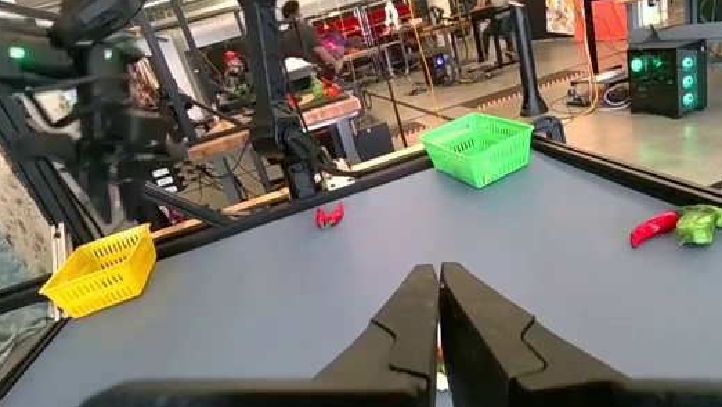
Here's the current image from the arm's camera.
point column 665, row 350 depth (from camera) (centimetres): 27.4
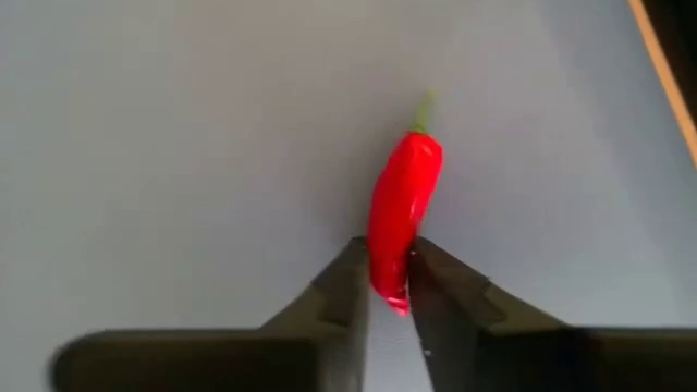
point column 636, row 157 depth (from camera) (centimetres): 8.7
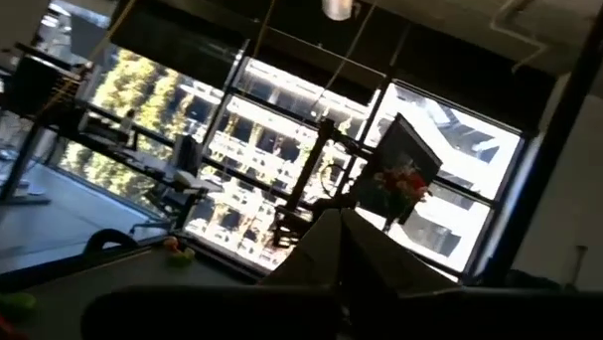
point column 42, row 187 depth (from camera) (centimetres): 283.3
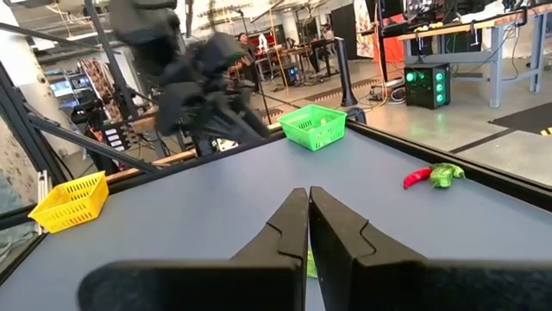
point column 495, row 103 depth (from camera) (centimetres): 254.2
